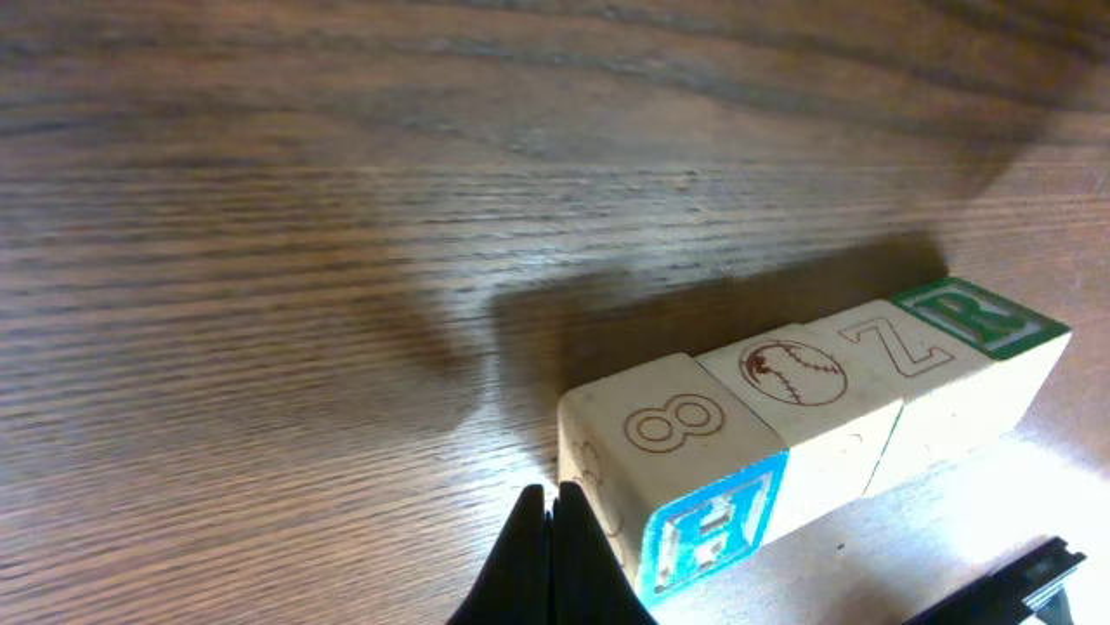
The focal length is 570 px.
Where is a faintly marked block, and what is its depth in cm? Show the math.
Position in the image: (803, 384)
Opposite edges: (779, 328), (845, 501)
Size in the image = sqrt((845 - 779)^2 + (501 - 328)^2) = 185 px
Real size ≈ 3.9 cm
Depth = focal length * real size / size in the image = 570 * 3.9 / 185 = 12.0 cm
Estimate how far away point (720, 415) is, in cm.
10.2
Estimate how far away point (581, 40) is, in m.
0.076
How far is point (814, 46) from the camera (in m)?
0.095
